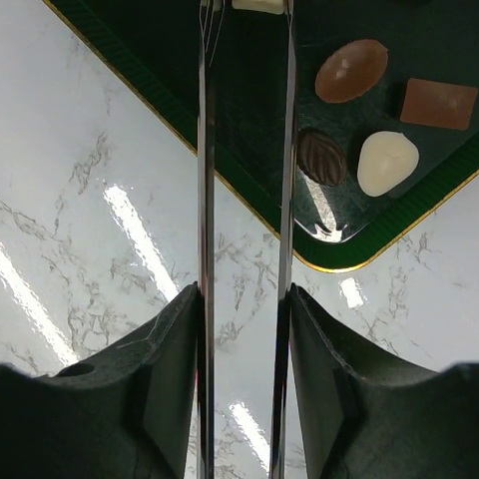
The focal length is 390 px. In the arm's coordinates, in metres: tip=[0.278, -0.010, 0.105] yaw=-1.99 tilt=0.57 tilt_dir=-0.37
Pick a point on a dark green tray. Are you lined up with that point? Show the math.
Dark green tray: pixel (125, 15)
Where the gripper would land: (249, 228)
Error right in the image ≈ -0.064 m
Error up in the image ≈ 0.116 m
Image right, in the arm's axes = (cos(yaw), sin(yaw)) = (cos(-1.99), sin(-1.99)) = (-0.407, -0.913)
Image up, in the arm's axes = (-sin(yaw), cos(yaw)) = (0.913, -0.407)
Move = error right · image right + error up · image up = -0.064 · (-0.407, -0.913) + 0.116 · (0.913, -0.407) = (0.132, 0.011) m
New position = tip + move = (0.278, -0.010) + (0.132, 0.011) = (0.410, 0.001) m
Distance to move = √(0.132² + 0.011²) = 0.132 m
Lined up (within 0.02 m)? 0.132 ≥ 0.02, so no
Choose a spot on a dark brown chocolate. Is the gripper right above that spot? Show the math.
Dark brown chocolate: pixel (320, 154)
Where the gripper would land: (249, 228)
Error right in the image ≈ 0.039 m
Error up in the image ≈ 0.046 m
Image right, in the arm's axes = (cos(yaw), sin(yaw)) = (cos(-1.99), sin(-1.99)) = (-0.407, -0.913)
Image up, in the arm's axes = (-sin(yaw), cos(yaw)) = (0.913, -0.407)
Move = error right · image right + error up · image up = 0.039 · (-0.407, -0.913) + 0.046 · (0.913, -0.407) = (0.026, -0.054) m
New position = tip + move = (0.278, -0.010) + (0.026, -0.054) = (0.304, -0.064) m
Distance to move = √(0.026² + (-0.054)²) = 0.060 m
Lined up (within 0.02 m)? 0.060 ≥ 0.02, so no
